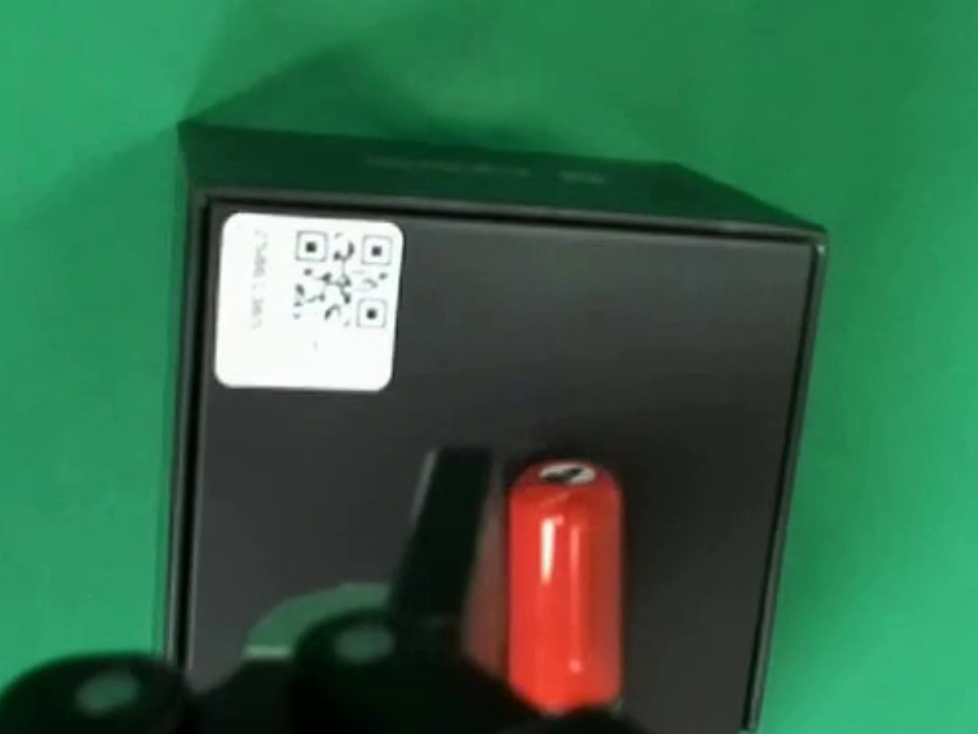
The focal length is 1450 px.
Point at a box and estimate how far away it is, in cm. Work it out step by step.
Pixel: (620, 334)
Edge pixels: (175, 397), (792, 486)
Size in pixels = √((792 − 175)² + (486 − 397)²) = 623 px
Real size ≈ 10.1 cm
Distance from the camera = focal length × real size / size in pixels = 1450 × 10.1 / 623 = 23.5 cm
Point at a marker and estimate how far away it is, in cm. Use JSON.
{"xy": [564, 585], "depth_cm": 22.8}
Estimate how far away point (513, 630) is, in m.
0.23
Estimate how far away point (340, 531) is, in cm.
22.4
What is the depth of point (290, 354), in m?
0.21
